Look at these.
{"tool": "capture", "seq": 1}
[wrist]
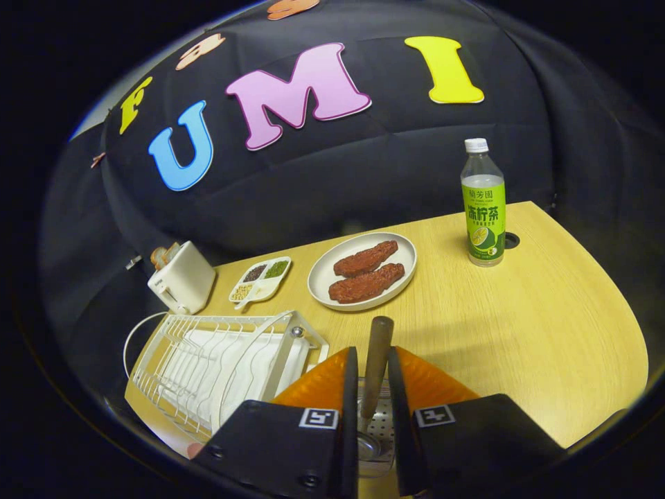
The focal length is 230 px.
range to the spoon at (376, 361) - 118 millimetres
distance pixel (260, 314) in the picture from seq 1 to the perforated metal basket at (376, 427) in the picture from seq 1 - 341 millimetres
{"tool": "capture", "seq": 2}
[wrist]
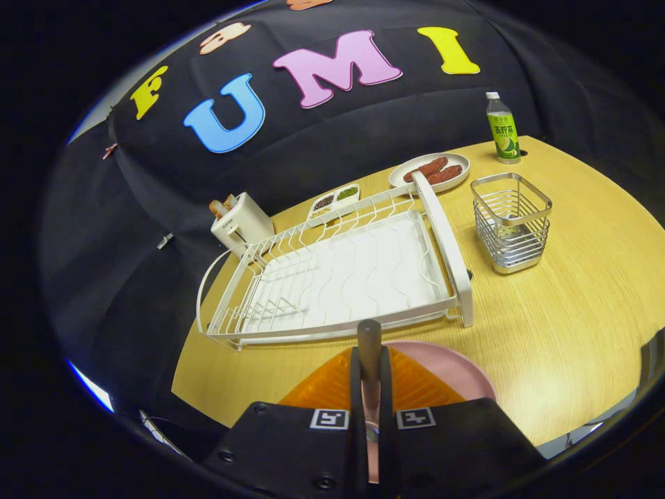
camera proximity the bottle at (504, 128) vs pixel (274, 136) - The bottle at (504, 128)
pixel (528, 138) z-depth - 412 millimetres
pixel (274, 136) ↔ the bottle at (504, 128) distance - 685 millimetres
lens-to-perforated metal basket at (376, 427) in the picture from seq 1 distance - 154 millimetres
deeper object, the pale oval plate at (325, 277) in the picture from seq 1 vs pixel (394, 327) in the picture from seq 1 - The pale oval plate at (325, 277) in the picture from seq 1
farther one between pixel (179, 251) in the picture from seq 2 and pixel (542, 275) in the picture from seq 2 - Pixel (179, 251) in the picture from seq 2
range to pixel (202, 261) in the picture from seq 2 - 977 millimetres
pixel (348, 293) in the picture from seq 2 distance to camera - 362 millimetres
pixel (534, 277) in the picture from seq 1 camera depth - 221 millimetres
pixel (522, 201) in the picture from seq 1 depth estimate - 505 millimetres
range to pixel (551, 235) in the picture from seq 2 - 216 millimetres
